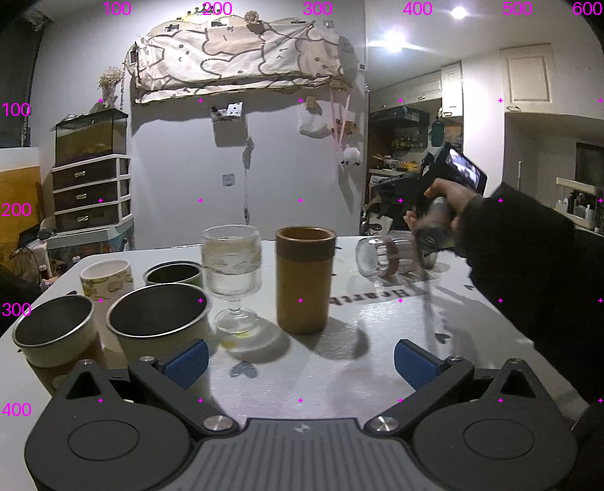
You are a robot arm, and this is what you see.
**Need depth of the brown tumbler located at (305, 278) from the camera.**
~0.319 m.

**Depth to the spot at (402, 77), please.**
~2.197 m.

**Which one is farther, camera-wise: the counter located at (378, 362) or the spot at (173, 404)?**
The counter located at (378, 362).

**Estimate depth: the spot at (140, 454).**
~0.044 m.

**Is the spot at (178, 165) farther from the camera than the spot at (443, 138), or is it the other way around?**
The spot at (443, 138).

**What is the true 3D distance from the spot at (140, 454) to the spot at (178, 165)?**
~1.286 m.

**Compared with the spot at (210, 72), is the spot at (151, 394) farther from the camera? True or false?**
False.

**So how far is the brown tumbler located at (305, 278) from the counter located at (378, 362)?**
~0.125 m.

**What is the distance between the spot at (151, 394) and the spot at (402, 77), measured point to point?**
~3.133 m.

